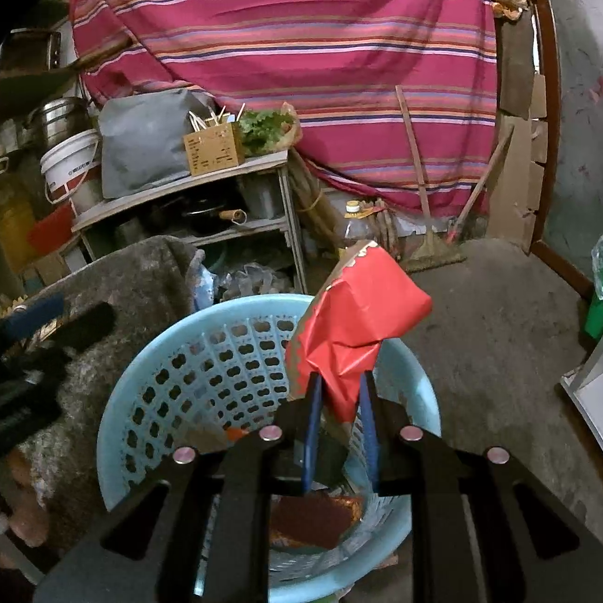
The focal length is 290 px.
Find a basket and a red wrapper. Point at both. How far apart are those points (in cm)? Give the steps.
Basket: at (215, 371), depth ~ 27.3 cm
Red wrapper: at (367, 302), depth ~ 12.4 cm
Gap in the image plane ~ 15.8 cm
Depth gap = 27.3 - 12.4 = 14.9 cm
Total distance = sqrt(gap in the image plane**2 + depth gap**2) = sqrt(15.8**2 + 14.9**2) = 21.7 cm
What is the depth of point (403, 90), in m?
0.94
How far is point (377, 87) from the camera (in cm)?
91.9
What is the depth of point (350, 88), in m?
0.90
